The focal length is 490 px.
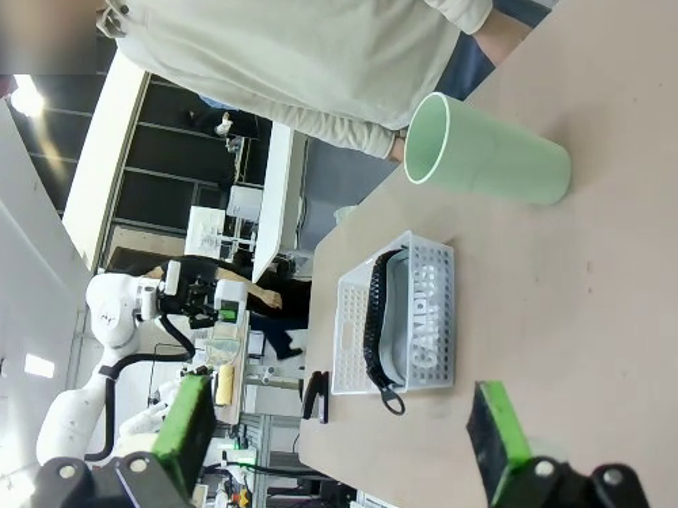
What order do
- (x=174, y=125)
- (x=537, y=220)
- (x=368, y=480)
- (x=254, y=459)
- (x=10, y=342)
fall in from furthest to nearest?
(x=174, y=125), (x=10, y=342), (x=254, y=459), (x=368, y=480), (x=537, y=220)

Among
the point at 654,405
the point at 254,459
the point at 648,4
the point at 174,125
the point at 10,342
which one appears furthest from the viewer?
the point at 174,125

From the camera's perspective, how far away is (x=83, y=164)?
4928 mm

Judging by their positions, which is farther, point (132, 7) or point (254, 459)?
point (254, 459)

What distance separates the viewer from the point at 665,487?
28.9 centimetres

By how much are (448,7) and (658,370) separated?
0.520 m

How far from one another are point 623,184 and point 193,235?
5.254 metres

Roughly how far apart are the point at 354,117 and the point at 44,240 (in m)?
3.977

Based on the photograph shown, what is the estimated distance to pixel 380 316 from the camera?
2.114 ft

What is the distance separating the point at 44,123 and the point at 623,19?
18.023 feet

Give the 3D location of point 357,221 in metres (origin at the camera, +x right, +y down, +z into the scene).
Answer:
(0.041, -0.071, 1.078)

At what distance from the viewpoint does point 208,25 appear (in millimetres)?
664

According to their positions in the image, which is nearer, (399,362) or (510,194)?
(510,194)

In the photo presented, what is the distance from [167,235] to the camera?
19.587 ft

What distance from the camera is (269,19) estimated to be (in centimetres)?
66.2

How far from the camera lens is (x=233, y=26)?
666 millimetres

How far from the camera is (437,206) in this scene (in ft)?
2.424

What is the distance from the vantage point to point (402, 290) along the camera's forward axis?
0.658m

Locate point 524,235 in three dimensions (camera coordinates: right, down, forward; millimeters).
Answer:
(209, -20, 528)

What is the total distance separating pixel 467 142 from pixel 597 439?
28.9cm

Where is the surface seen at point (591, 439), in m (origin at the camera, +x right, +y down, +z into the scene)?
(0.227, 0.166, 0.377)

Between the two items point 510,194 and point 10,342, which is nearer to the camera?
point 510,194

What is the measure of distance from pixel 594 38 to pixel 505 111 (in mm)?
171
